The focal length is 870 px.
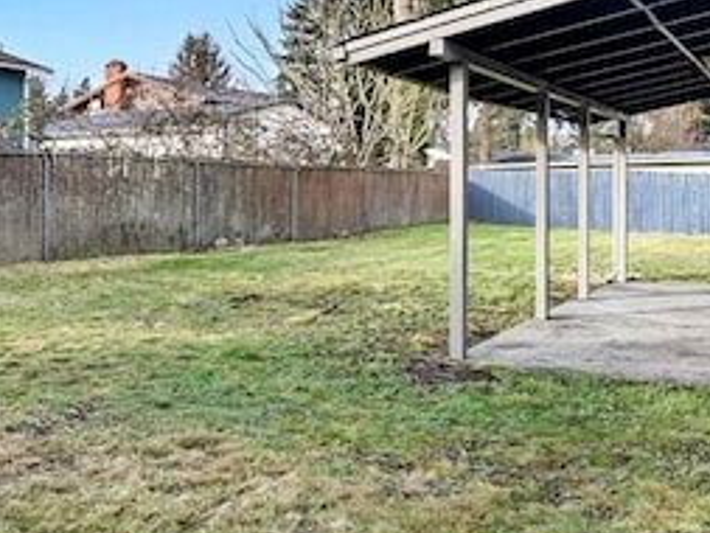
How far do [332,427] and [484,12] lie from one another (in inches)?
104

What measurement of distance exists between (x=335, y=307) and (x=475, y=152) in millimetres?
20617

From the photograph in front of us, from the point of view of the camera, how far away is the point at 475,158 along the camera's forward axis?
2722 centimetres

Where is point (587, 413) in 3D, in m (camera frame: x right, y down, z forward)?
(1.15, 0.71, 4.37)

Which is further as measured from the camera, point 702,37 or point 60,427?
point 702,37

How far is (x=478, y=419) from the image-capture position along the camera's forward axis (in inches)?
169

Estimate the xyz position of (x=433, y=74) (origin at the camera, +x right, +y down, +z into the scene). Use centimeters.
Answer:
(58, -142, 627)

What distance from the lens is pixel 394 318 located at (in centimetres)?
734

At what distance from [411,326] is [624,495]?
3.72 metres

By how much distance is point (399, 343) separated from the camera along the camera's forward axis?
245 inches

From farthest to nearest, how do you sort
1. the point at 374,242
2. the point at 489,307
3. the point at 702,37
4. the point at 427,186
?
1. the point at 427,186
2. the point at 374,242
3. the point at 489,307
4. the point at 702,37

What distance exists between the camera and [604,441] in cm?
391

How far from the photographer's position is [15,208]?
37.4ft

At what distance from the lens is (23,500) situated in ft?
10.7

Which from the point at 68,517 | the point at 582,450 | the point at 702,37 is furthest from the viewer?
the point at 702,37

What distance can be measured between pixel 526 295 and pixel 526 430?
4.74 m

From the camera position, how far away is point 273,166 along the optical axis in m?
15.5

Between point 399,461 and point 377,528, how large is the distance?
2.29 ft

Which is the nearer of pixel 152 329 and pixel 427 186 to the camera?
pixel 152 329

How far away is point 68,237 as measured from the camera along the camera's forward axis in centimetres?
1219

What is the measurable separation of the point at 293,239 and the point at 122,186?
4.08 metres

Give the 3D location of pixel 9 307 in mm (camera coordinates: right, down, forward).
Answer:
(-3088, 344, 7851)

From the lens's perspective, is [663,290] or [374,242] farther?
[374,242]
